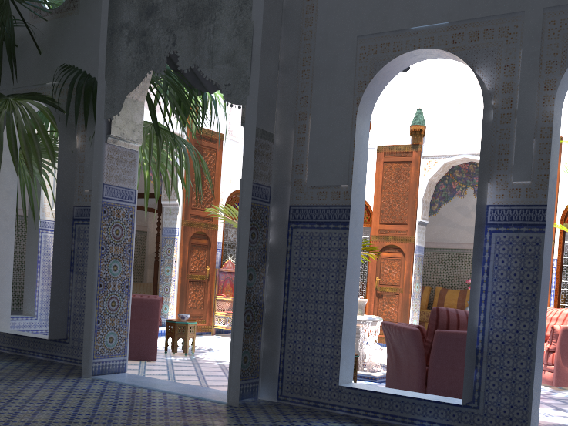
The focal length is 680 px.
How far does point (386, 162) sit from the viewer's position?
28.1 feet

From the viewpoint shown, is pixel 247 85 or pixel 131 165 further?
pixel 131 165

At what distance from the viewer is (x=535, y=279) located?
300cm

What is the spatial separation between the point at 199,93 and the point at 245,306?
83.8 inches

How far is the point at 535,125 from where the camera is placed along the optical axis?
3099mm

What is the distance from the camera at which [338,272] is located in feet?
11.7

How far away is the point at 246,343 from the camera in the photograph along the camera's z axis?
12.1 ft

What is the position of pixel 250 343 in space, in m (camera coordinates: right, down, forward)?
(-0.19, 0.73, 3.73)

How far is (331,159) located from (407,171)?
4.90 metres

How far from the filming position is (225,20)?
3.83 m

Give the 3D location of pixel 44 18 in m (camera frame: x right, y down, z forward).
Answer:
(-1.74, -1.40, 5.22)

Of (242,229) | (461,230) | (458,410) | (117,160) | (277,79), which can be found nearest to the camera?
(458,410)

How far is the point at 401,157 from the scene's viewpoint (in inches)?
333

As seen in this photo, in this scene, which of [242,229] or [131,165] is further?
[131,165]

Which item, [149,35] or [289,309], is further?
[149,35]

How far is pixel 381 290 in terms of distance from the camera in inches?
330

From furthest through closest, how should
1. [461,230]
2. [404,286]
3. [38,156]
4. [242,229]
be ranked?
[461,230]
[404,286]
[38,156]
[242,229]

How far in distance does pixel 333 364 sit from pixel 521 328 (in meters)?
1.02

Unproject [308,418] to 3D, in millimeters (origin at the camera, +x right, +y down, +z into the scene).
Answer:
(123, 1032, 3297)

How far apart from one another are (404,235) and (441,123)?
141 cm

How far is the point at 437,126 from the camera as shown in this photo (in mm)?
8333

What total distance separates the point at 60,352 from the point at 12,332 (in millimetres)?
441

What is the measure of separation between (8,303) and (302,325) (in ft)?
8.56
